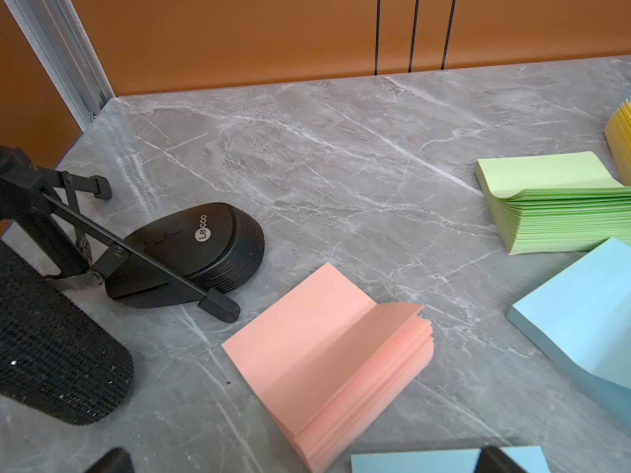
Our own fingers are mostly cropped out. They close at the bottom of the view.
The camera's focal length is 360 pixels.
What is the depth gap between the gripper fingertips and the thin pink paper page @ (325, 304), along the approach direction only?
10.2 centimeters
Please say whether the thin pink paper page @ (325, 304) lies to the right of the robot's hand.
yep
